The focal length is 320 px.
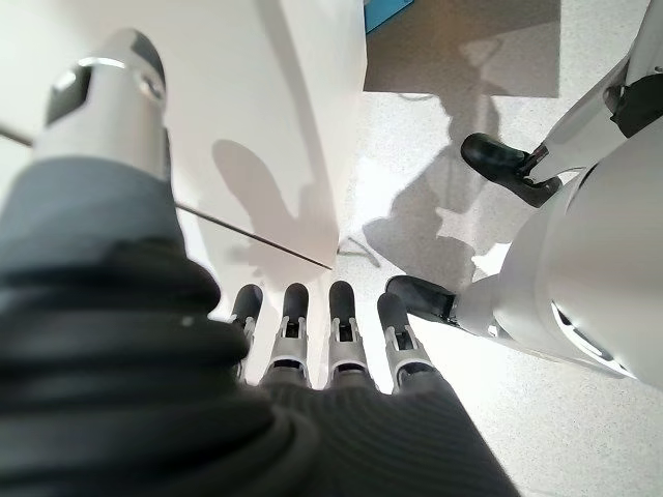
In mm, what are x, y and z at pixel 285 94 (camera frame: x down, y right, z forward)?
(-104, -16, 247)

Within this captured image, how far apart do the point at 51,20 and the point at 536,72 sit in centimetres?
78.9

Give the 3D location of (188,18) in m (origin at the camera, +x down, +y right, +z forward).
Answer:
(-0.088, -0.049, 0.136)

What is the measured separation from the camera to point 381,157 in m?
0.633

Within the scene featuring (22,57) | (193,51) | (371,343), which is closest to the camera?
(22,57)

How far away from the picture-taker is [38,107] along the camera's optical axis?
0.292 feet

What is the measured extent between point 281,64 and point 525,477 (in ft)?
2.208

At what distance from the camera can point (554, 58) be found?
25.04 inches

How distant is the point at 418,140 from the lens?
63.2 centimetres

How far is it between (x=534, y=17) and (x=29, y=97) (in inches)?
34.52

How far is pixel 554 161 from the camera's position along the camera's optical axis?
0.464 metres

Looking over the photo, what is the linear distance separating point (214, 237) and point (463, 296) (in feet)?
1.484

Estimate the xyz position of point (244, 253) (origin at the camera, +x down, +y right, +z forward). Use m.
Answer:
(0.016, -0.043, 0.223)

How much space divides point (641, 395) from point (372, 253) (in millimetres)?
500

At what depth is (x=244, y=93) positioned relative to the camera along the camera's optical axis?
0.189 meters

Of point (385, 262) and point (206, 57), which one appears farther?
point (385, 262)

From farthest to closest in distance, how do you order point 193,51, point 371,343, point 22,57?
point 371,343
point 193,51
point 22,57

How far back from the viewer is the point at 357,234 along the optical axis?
612mm

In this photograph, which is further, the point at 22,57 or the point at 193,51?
the point at 193,51

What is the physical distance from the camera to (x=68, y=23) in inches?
3.65

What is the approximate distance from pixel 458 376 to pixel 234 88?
22.51 inches

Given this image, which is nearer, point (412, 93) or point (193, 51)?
point (193, 51)

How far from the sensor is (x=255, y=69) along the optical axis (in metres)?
0.197
